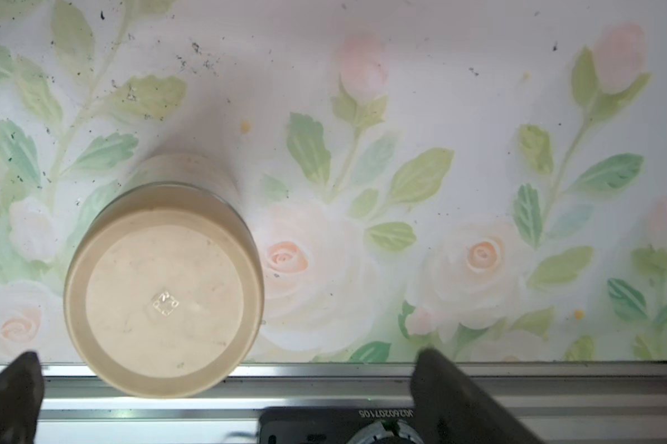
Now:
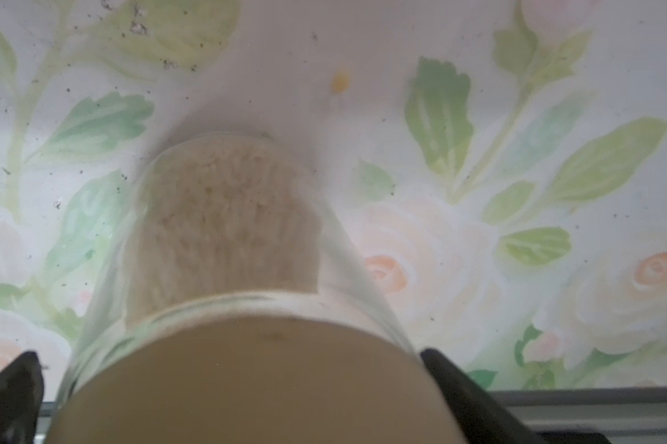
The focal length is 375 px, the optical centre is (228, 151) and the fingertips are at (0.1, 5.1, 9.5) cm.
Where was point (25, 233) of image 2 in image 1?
[55, 222]
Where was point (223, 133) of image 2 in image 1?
[174, 154]
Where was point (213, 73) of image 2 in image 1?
[172, 121]
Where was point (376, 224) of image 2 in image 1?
[279, 218]
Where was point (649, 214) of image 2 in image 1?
[462, 213]
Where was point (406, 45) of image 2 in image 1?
[281, 105]
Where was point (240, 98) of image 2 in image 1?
[188, 135]
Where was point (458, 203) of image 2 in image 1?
[331, 203]
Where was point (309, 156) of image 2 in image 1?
[231, 171]
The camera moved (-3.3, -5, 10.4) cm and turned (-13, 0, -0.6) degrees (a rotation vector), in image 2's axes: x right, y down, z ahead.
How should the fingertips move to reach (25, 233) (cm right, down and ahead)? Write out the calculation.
Match in image 1: (55, 222)
Lens distortion: small
With the camera's turn undone = (55, 222) rotated by (13, 0, 0.6) degrees = (58, 134)
Disparity in y = 134 − 233 = -99 px
Pixels from centre = 134 − 151 = -17 px
Depth = (focal length × move down − pixels from centre × move ahead) / disparity = (375 × (-5) − (-17) × 10.4) / (-99) = (-1875 − (-176.8)) / (-99) = -1698.2 / (-99) = 17.2 cm
Right of the camera ≈ -9.3 cm
Down from the camera ≈ 3.5 cm
Offset = (right, down, depth) − fingertips = (-9.3, 3.5, 17.2) − (0.1, 5.1, 9.5) = (-9.4, -1.6, 7.7) cm
Between the fingers? no
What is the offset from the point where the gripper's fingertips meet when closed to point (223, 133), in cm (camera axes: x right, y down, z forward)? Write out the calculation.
Match in image 1: (174, 154)
Lens distortion: small
With the camera's turn undone = (174, 154) rotated by (13, 0, 0.6) degrees = (173, 67)
Disparity in y = 67 − 133 = -66 px
Pixels from centre = 67 − 151 = -84 px
Depth = (focal length × move down − pixels from centre × move ahead) / disparity = (375 × (-5) − (-84) × 10.4) / (-66) = (-1875 − (-873.6)) / (-66) = -1001.4 / (-66) = 15.2 cm
Right of the camera = (x − centre x) × depth / focal length = (223 − 228) × 15.2 / 375 = -0.2 cm
Down from the camera = (y − centre y) × depth / focal length = (133 − 151) × 15.2 / 375 = -0.7 cm
Offset = (right, down, depth) − fingertips = (-0.2, -0.7, 15.2) − (0.1, 5.1, 9.5) = (-0.3, -5.8, 5.7) cm
Between the fingers? no
